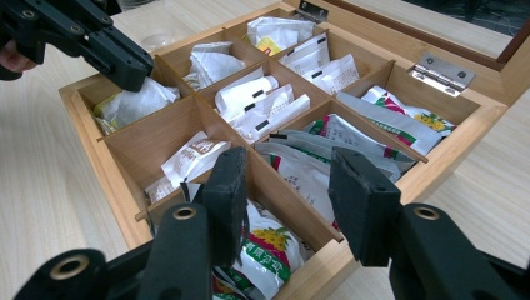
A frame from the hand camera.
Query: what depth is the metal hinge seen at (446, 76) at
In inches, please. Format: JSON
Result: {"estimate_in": 7.7}
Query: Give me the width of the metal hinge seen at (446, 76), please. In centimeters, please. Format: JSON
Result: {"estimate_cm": 2.0}
